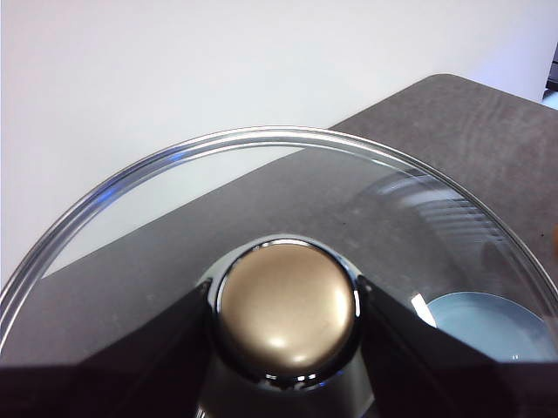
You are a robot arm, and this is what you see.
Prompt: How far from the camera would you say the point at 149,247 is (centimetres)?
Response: Roughly 78 cm from the viewpoint.

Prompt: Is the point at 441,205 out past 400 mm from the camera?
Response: No

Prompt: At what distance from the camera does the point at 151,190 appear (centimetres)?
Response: About 82 cm from the camera.

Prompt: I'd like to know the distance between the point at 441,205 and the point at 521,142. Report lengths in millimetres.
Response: The distance is about 823 mm.

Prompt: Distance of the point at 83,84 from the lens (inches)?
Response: Estimated at 25 in.

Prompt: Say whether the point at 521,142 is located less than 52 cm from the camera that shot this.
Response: No

